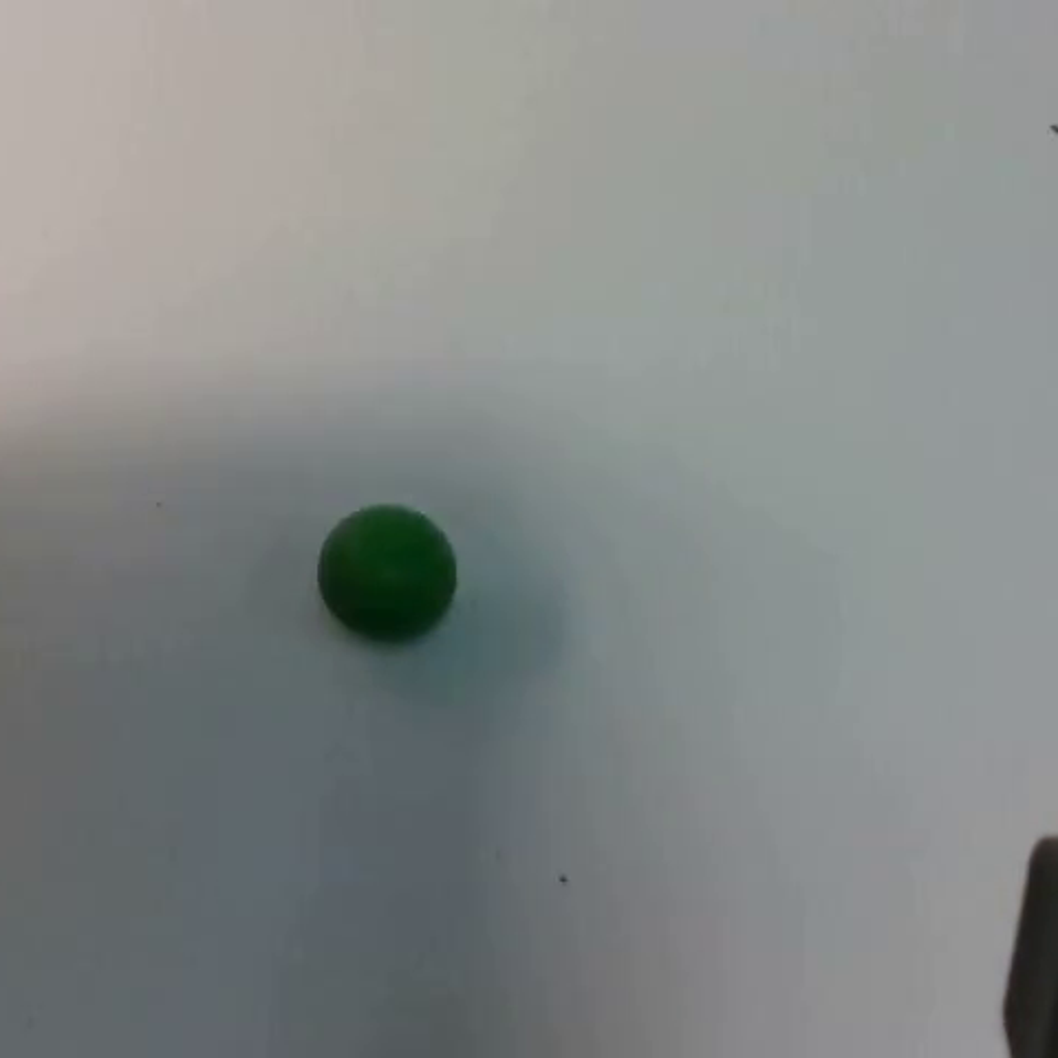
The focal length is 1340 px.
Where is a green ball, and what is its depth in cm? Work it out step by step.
Pixel: (389, 578)
Endpoints: (339, 524), (437, 622)
Span in pixels = √((437 − 339)² + (622 − 524)²) = 139 px
Real span ≈ 4.3 cm
Distance from the camera = focal length × real span / span in pixels = 1340 × 4.3 / 139 = 41.5 cm
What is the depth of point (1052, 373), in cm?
48.3
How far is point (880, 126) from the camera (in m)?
0.54
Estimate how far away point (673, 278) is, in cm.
50.8
